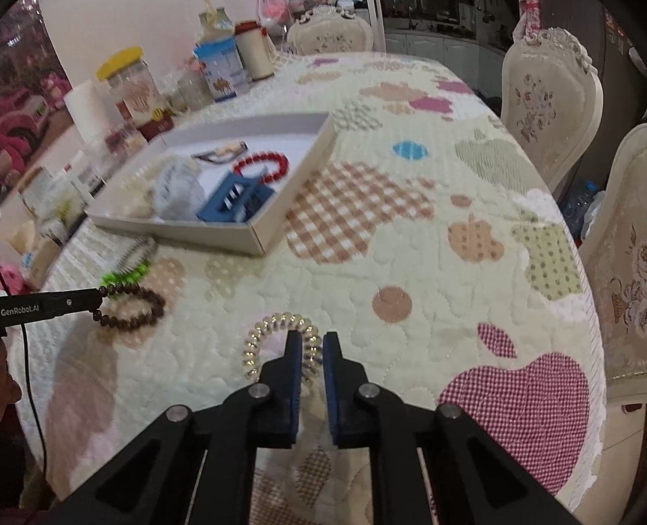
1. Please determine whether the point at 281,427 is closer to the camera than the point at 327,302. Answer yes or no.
yes
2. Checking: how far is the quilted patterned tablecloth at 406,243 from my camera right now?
~0.195 m
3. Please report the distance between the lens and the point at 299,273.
~0.193 m
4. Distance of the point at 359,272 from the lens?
~0.186 m
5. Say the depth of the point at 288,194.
~0.219 m
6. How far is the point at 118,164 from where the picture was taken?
~0.397 m
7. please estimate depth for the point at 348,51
~1.157 m
